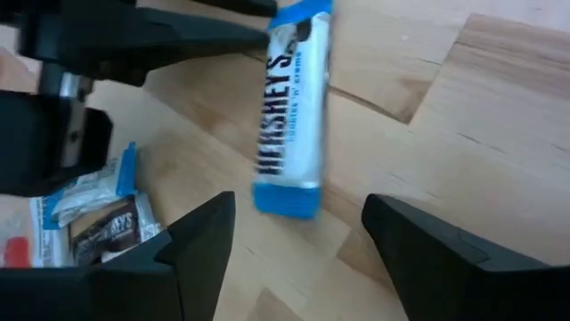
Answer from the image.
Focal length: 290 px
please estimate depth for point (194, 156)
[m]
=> 0.155 metres
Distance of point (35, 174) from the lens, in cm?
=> 10.9 centimetres
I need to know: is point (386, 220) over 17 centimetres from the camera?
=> nope
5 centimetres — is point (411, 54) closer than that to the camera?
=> nope
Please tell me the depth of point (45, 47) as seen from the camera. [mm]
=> 106 millimetres
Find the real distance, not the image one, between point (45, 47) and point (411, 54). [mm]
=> 135 millimetres
